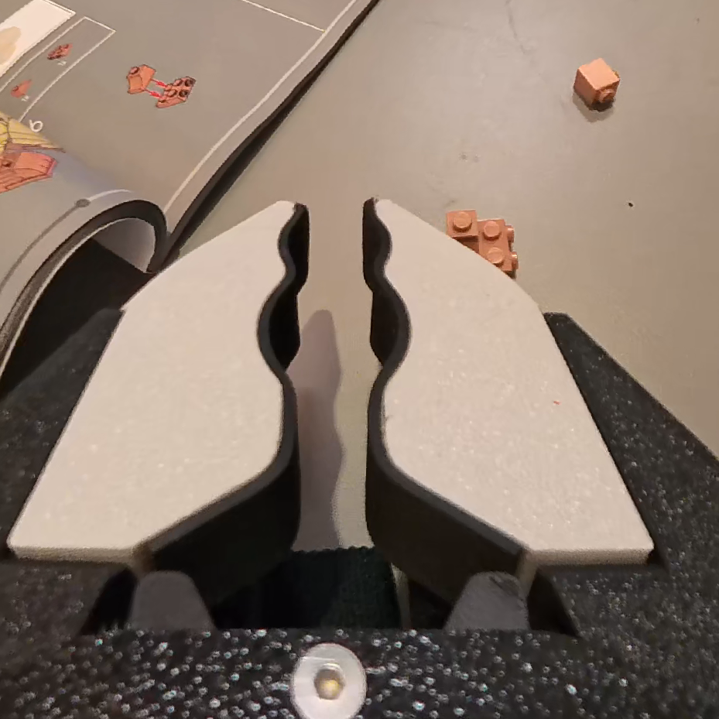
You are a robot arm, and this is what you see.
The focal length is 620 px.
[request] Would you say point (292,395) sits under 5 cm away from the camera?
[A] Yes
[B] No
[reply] B
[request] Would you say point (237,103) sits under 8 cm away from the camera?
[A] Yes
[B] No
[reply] B
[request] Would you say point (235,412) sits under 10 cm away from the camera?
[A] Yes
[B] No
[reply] A
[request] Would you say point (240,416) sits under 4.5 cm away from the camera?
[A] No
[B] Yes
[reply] A
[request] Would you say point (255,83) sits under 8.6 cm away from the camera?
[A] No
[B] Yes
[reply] A
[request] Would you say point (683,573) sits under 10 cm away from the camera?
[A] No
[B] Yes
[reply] B
